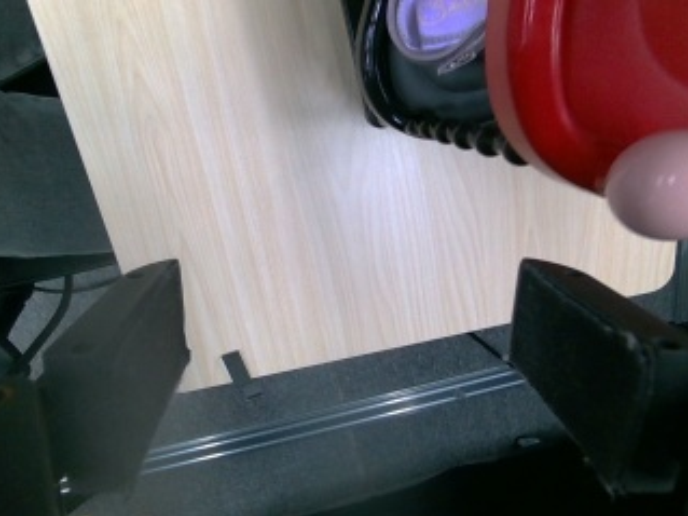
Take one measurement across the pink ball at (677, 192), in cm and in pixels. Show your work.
Real size ≈ 3.0 cm
Endpoints: (677, 130), (677, 238)
Size in pixels = 238 - 130 = 108 px
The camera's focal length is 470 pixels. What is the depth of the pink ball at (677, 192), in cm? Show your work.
Depth = focal length × real size / size in pixels = 470 × 3.0 / 108 = 13.1 cm
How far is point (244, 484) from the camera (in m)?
1.39
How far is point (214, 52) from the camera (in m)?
0.42
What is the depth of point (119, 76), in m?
0.42
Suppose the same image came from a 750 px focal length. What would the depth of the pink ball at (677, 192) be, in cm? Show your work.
Depth = focal length × real size / size in pixels = 750 × 3.0 / 108 = 20.8 cm
